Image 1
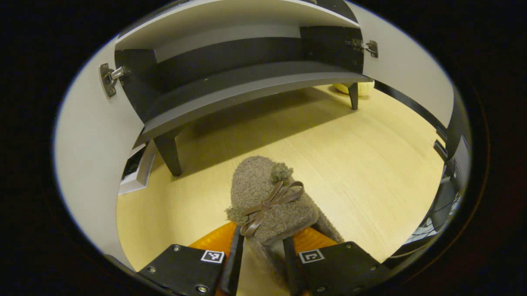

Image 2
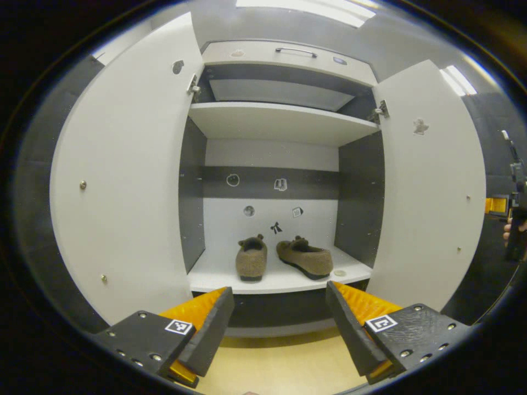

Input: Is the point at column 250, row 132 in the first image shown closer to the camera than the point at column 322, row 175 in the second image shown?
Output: Yes
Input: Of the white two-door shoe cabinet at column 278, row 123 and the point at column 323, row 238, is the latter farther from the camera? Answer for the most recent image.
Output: Yes
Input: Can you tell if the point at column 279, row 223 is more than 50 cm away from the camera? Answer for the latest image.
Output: Yes
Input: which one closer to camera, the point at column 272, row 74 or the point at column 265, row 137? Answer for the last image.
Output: The point at column 272, row 74
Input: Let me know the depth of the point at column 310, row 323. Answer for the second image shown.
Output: About 45.0 cm
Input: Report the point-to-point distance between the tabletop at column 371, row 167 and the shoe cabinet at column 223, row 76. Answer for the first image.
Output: About 34.6 cm
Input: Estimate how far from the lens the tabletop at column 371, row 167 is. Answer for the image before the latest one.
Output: About 18.2 cm
